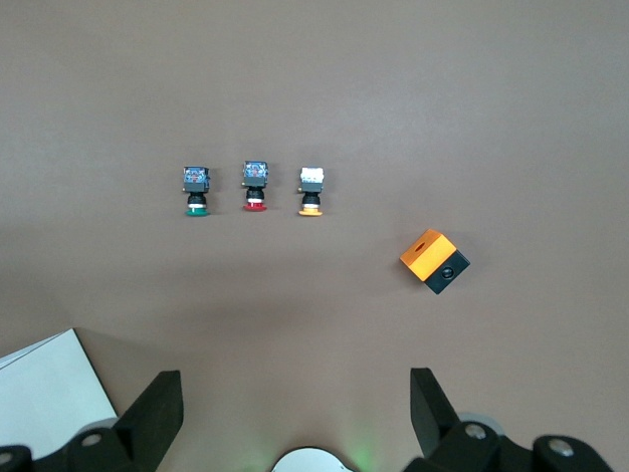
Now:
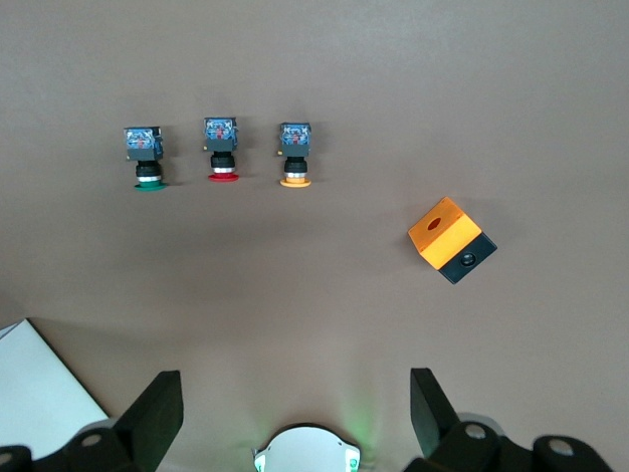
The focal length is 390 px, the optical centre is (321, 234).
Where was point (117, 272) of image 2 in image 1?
[157, 287]
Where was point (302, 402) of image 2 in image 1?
[307, 422]
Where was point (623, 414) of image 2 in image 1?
[607, 444]
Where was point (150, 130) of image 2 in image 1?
[203, 169]
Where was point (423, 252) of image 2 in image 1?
[411, 266]
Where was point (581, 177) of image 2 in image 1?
[534, 215]
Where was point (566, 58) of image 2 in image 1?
[510, 127]
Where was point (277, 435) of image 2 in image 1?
[282, 457]
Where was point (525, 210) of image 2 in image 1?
[493, 241]
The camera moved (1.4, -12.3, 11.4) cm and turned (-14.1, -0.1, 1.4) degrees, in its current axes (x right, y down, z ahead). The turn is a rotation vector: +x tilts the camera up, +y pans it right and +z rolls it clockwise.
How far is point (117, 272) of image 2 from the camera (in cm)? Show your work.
In image 1: (157, 287)
Lens distortion: small
Without the rotation = (157, 287) rotated by (14.1, 0.1, -1.4) degrees = (159, 195)
Shift in y = 195 - 272 = -77 px
Pixels from centre = 195 - 234 = -39 px
Depth = (focal length * move down - pixels from centre * move ahead) / shift = (390 * (-12.3) - (-39) * 11.4) / (-77) = (-4797 - (-444.6)) / (-77) = -4352.4 / (-77) = 56.5 cm
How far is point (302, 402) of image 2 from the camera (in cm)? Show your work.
In image 1: (307, 422)
Lens distortion: small
Without the rotation = (307, 422) rotated by (14.1, 0.1, -1.4) degrees = (312, 315)
Shift in y = 315 - 402 = -87 px
Pixels from centre = 315 - 234 = 81 px
Depth = (focal length * move down - pixels from centre * move ahead) / shift = (390 * (-12.3) - 81 * 11.4) / (-87) = (-4797 - 923.4) / (-87) = -5720.4 / (-87) = 65.8 cm
